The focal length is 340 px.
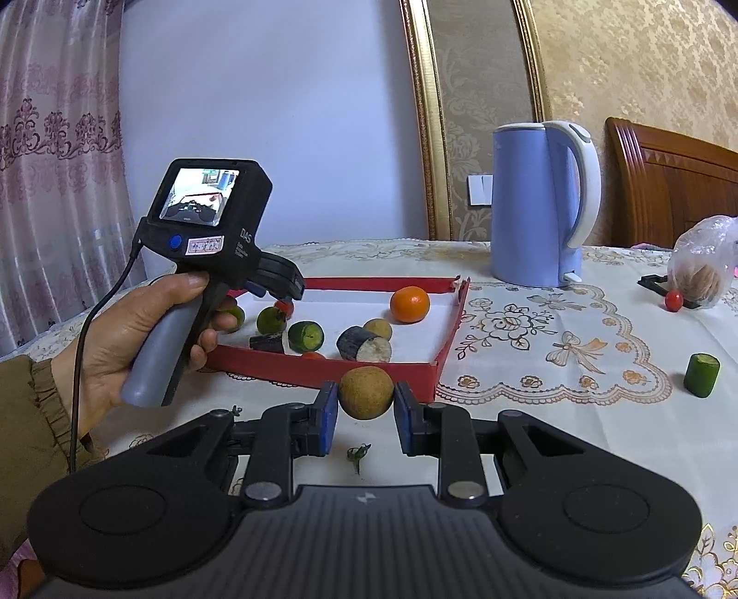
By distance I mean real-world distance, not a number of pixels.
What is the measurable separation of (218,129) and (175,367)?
3.829ft

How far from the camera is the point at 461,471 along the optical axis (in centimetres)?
6.3

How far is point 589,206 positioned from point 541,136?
113 mm

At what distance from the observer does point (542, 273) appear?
1.414 ft

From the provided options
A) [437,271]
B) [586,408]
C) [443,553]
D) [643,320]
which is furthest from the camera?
[437,271]

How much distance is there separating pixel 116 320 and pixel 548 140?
502 mm

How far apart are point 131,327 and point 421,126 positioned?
0.926 metres

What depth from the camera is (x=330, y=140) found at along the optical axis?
40.56 inches

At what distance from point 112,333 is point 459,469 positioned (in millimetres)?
220

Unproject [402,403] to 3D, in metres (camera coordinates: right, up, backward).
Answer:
(0.012, -0.032, -0.111)

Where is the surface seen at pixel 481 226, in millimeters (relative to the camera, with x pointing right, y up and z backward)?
(346, 244, -968)

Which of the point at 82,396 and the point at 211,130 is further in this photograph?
the point at 211,130

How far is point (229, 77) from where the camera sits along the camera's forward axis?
974 mm

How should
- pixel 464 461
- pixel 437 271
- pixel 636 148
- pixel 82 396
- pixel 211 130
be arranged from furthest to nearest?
pixel 211 130
pixel 636 148
pixel 437 271
pixel 82 396
pixel 464 461

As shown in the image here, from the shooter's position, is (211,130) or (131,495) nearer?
(131,495)

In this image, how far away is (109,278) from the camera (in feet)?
3.805

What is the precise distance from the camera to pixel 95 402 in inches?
6.95

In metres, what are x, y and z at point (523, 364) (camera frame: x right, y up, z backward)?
(0.137, -0.049, -0.275)

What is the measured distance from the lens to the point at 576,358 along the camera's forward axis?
0.269 meters

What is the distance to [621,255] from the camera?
524 millimetres

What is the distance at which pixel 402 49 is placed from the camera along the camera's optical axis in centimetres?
87.3

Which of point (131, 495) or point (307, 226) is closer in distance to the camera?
point (131, 495)

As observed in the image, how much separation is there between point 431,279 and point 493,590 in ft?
1.270
